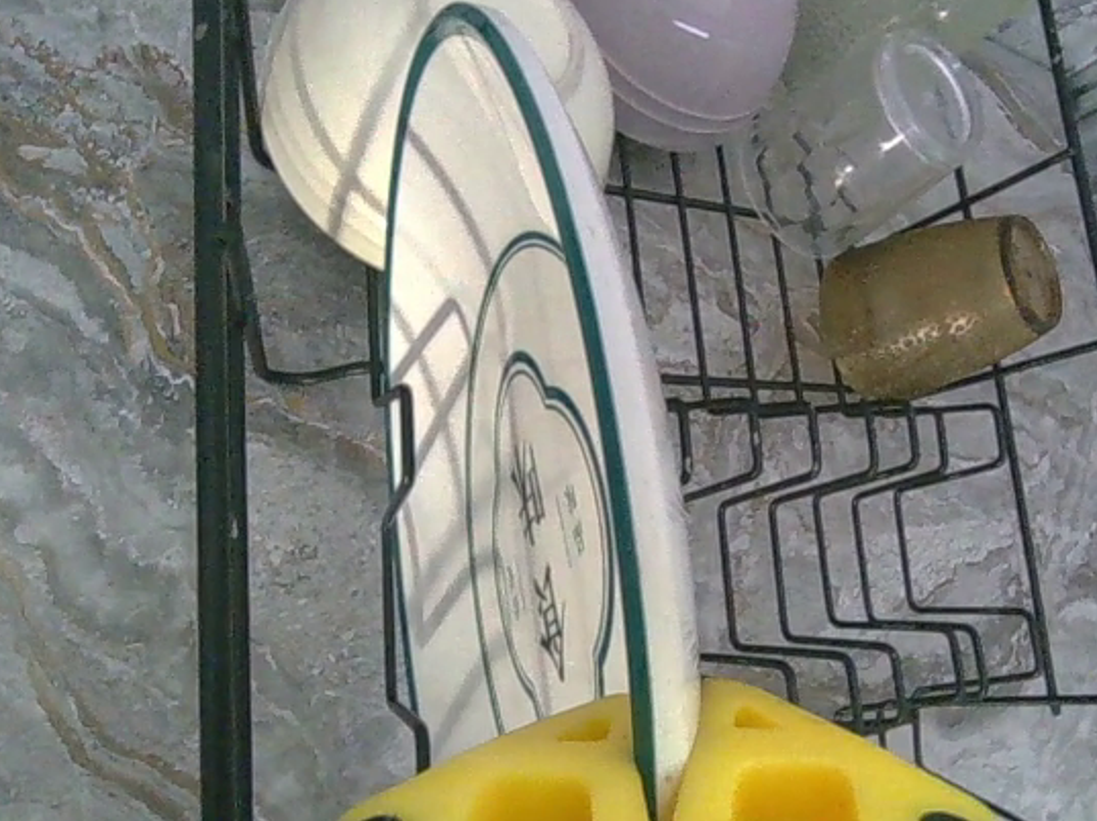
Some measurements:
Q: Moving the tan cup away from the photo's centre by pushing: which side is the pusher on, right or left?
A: left
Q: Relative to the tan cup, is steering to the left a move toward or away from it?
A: away from
